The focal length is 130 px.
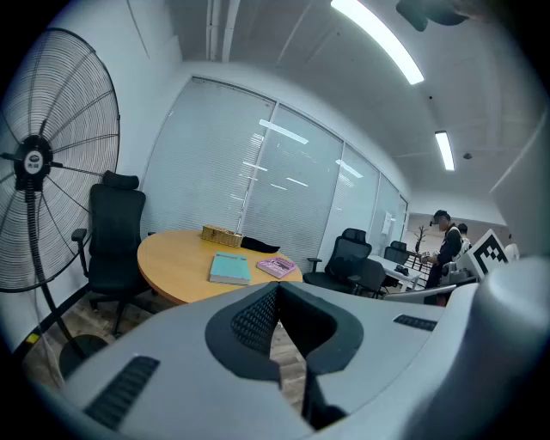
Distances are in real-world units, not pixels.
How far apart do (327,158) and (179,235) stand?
1786mm

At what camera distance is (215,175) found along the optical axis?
1124mm

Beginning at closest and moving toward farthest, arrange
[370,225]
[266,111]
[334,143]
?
[266,111]
[334,143]
[370,225]

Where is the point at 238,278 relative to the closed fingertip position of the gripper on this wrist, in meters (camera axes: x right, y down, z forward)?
(-0.156, 0.178, 0.370)

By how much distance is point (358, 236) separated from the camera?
1.475m

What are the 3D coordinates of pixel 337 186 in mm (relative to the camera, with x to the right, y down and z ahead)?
(833, -446, 1642)

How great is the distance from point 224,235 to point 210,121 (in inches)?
44.11

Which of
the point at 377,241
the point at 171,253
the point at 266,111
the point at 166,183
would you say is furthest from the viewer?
the point at 377,241

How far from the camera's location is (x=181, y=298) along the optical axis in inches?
11.80

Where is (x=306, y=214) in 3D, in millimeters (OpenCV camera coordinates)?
(362, -63, 1521)

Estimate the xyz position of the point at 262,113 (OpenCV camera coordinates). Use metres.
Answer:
(-0.145, -1.162, 1.177)

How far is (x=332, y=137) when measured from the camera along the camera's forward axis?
152.8 cm

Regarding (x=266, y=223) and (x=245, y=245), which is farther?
(x=266, y=223)

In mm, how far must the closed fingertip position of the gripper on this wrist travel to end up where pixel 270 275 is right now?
584

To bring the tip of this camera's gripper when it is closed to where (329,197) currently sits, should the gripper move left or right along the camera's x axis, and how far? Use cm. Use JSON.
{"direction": "right", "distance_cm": 69.1}

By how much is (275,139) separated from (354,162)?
1.291 meters

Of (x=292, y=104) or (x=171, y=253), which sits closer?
(x=171, y=253)

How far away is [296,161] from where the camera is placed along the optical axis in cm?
138.9

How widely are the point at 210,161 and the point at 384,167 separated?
2.959m

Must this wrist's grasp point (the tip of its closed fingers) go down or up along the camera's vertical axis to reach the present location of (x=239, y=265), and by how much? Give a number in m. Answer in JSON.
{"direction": "down", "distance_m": 0.165}

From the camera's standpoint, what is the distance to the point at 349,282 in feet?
4.454

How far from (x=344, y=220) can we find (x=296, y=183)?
0.927m

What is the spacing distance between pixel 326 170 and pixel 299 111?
32.00 inches

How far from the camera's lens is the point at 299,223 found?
150.6cm

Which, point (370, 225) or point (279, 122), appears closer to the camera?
point (279, 122)

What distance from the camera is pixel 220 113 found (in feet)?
3.382

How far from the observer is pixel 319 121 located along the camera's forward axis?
1406 millimetres
